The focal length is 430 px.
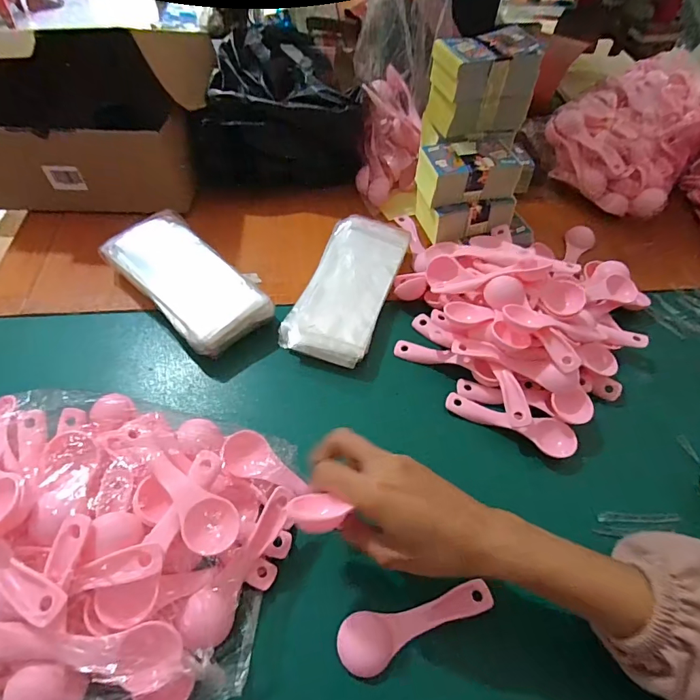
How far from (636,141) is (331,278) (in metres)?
0.442

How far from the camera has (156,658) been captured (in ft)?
0.813

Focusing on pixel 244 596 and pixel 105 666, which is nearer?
pixel 105 666

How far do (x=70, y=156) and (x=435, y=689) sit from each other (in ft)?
1.986

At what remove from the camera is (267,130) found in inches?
20.93

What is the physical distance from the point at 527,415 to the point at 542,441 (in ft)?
0.096

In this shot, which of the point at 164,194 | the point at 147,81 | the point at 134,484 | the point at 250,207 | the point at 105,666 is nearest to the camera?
the point at 105,666

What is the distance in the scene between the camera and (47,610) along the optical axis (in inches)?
9.64

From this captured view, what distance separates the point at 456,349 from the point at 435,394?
0.154 ft

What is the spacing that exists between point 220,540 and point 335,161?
45.6 cm

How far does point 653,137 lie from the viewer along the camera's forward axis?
56.5 centimetres

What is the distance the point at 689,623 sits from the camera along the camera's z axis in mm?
230

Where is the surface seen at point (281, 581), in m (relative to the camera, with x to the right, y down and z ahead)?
(-0.050, 0.169, 0.314)

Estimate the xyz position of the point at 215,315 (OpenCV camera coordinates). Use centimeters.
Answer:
(-12.8, -3.2, 41.1)

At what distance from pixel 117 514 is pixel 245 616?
0.111 m

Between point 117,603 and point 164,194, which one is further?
point 164,194

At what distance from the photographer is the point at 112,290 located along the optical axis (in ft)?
1.530

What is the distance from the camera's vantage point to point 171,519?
284 millimetres

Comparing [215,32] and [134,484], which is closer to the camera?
[134,484]

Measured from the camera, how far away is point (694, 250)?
557 mm

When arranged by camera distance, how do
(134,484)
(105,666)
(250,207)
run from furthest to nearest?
(250,207) → (134,484) → (105,666)

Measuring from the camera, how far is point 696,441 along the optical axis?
15.45 inches

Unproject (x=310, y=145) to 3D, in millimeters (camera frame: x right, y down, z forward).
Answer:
(-49, -252, 540)
